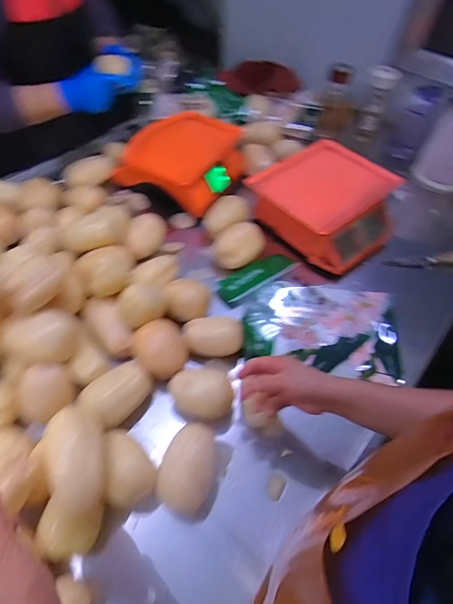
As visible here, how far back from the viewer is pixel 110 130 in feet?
4.20

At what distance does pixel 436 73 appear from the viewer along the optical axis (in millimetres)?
1057

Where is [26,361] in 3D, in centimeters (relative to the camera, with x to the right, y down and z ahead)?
(-32.7, 9.7, 56.9)

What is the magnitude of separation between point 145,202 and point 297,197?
430 millimetres

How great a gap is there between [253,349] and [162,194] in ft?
1.71

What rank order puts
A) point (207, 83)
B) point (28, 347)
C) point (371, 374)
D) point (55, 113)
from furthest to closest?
point (207, 83)
point (55, 113)
point (371, 374)
point (28, 347)

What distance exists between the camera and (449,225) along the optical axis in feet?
4.19

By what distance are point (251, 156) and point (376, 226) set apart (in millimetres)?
434

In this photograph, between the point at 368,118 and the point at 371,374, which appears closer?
the point at 371,374

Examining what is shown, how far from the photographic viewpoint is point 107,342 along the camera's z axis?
651 millimetres

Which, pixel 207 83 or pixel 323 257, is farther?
pixel 207 83

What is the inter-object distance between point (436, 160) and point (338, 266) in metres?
0.52

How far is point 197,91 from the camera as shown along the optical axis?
137.4 centimetres

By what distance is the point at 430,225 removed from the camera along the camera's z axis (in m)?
1.28

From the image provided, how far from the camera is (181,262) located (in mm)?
860

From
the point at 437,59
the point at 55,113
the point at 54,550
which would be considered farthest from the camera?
the point at 437,59

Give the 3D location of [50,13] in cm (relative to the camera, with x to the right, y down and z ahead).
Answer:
(-40.3, -66.1, 79.9)

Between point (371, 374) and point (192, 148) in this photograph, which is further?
point (192, 148)

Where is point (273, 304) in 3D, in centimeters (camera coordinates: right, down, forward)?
(9.9, 0.5, 73.6)

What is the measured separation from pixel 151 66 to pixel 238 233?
1151 millimetres

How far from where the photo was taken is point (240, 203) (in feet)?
2.88

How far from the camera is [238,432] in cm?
64.7

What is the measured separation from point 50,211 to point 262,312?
56.8 centimetres
